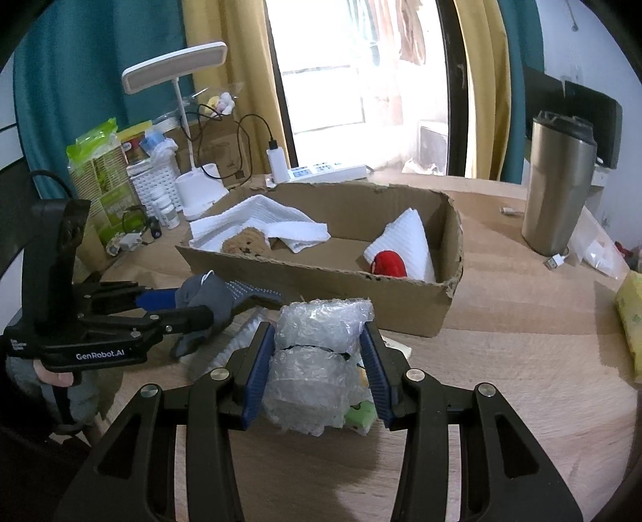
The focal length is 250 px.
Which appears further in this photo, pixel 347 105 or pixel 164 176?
pixel 347 105

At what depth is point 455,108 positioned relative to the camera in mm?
853

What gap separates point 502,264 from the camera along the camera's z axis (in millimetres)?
216

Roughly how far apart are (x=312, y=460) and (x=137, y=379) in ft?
0.612

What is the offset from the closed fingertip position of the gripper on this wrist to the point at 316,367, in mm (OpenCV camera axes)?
(-1, 7, -32)

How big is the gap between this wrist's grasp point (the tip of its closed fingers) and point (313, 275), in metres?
0.045

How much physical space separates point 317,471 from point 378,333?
10.4 cm

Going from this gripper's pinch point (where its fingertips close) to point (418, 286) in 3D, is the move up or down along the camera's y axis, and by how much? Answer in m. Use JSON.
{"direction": "up", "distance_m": 0.022}

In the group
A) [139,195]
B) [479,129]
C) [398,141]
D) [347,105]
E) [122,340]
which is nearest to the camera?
[122,340]

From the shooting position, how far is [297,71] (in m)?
1.721

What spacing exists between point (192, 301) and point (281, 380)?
128 millimetres

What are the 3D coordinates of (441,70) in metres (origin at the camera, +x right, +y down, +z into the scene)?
(0.745, -1.150, 1.007)

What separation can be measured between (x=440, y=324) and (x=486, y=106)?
879 millimetres

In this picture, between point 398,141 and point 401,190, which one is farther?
point 398,141

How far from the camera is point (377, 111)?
2010mm

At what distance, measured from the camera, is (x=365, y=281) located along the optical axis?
15.0 cm

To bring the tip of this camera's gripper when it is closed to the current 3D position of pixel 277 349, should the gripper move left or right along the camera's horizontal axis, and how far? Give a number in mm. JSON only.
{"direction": "left", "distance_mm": 20}

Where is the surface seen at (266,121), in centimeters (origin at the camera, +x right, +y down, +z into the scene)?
(-12.8, -35.3, 53.7)

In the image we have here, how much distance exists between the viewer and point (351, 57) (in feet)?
3.960

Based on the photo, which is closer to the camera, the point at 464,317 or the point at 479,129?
the point at 464,317

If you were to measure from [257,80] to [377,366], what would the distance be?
0.627m

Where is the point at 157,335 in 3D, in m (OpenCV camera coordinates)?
(-0.108, 0.049, 0.136)

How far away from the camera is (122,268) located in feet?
1.113

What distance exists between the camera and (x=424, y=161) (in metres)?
2.203

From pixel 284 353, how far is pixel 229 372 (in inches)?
1.27

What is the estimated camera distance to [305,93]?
1871 mm

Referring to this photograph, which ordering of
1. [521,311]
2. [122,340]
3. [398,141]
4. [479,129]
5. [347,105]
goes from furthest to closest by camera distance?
1. [398,141]
2. [347,105]
3. [479,129]
4. [521,311]
5. [122,340]
